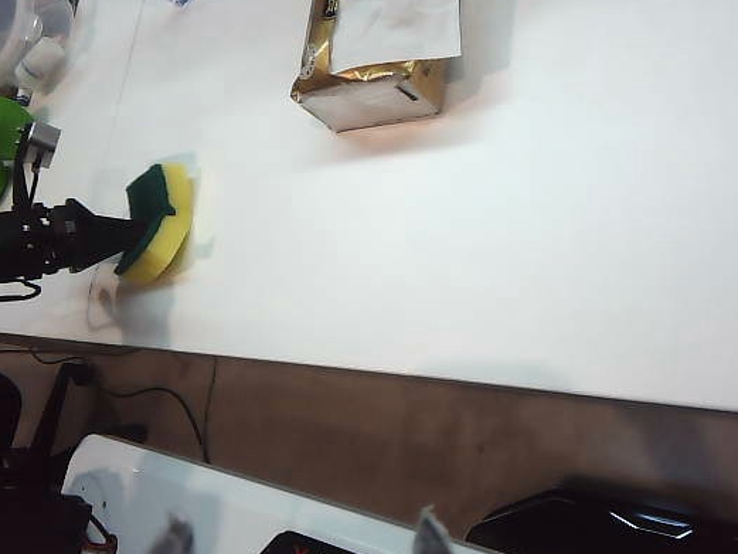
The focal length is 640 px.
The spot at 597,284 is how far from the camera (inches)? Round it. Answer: 13 inches
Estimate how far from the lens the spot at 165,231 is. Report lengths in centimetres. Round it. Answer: 58 centimetres
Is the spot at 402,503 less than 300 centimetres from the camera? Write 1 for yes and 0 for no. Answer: 1
